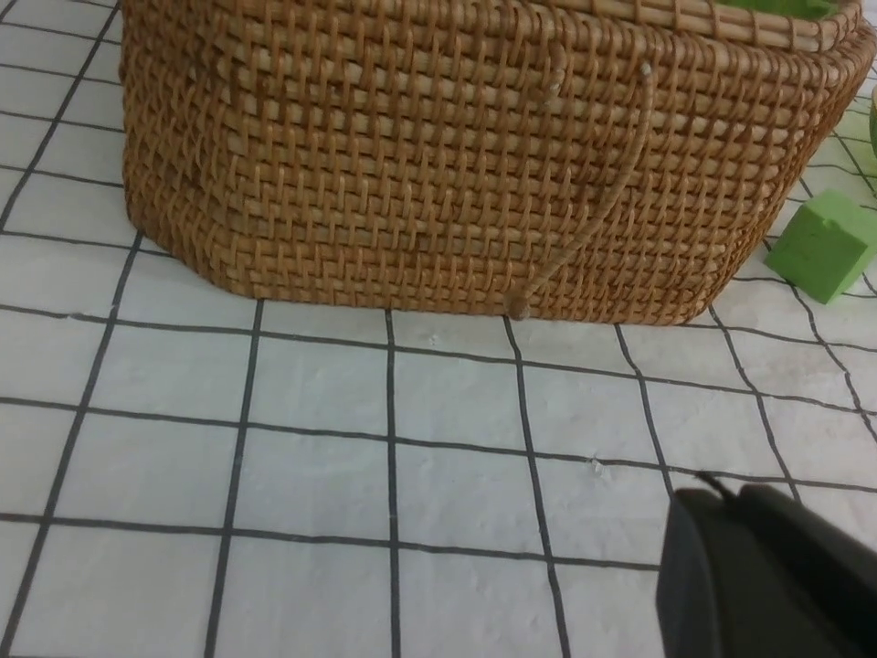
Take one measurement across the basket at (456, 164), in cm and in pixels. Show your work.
Real span ≈ 25.2 cm
Opposite edges: (123, 162), (807, 162)
Span in the image = 807 - 123 = 684 px
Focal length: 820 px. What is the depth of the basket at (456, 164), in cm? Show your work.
Distance = focal length · real span / span in the image = 820 · 25.2 / 684 = 30.2 cm
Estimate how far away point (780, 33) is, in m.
0.271
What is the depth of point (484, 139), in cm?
27.3
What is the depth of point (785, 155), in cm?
29.7
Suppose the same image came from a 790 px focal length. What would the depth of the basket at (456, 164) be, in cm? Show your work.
Distance = focal length · real span / span in the image = 790 · 25.2 / 684 = 29.1 cm
